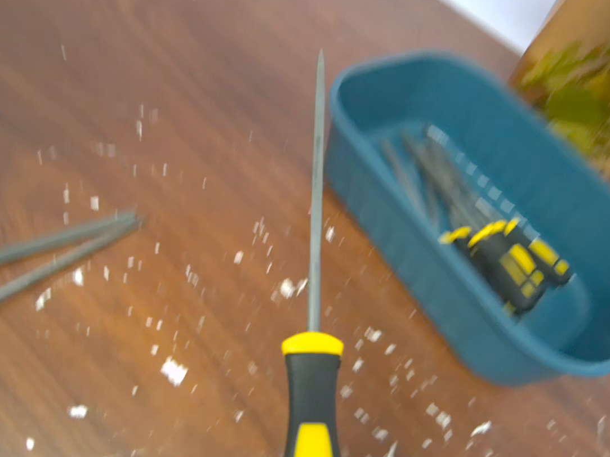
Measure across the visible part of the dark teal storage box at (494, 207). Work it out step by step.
Real size ≈ 16.4 cm
Edge pixels: (411, 293), (559, 140)
Size in the image = √((559 − 411)² + (293 − 140)²) = 213 px
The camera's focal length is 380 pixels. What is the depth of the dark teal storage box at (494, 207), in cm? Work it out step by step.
Depth = focal length × real size ÷ size in the image = 380 × 16.4 ÷ 213 = 29.3 cm
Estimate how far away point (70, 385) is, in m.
0.21
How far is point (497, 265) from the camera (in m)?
0.29
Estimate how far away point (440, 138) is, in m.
0.35
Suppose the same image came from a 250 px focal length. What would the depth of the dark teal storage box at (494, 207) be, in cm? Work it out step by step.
Depth = focal length × real size ÷ size in the image = 250 × 16.4 ÷ 213 = 19.2 cm
